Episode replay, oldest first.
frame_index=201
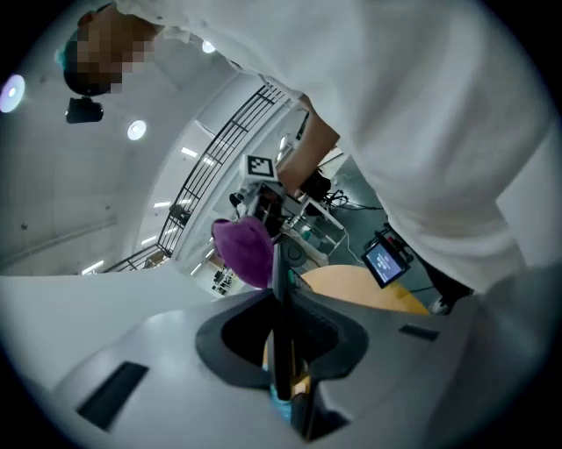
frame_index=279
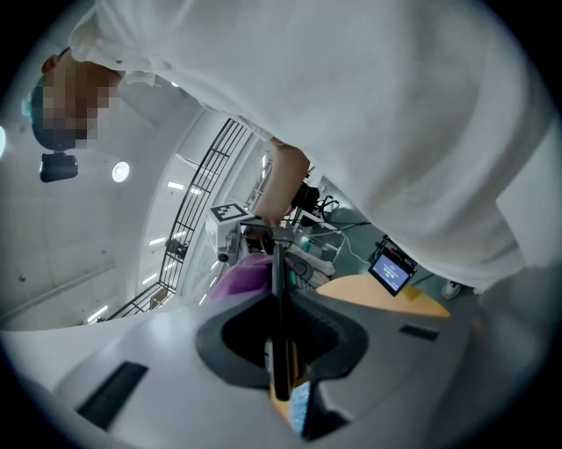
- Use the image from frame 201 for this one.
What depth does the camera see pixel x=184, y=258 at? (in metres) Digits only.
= 4.16
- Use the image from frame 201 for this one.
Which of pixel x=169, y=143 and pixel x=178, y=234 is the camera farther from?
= pixel x=178, y=234
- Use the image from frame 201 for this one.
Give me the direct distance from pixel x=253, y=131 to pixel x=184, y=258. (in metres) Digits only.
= 4.87
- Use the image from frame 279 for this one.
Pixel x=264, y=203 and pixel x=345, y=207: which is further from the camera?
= pixel x=345, y=207
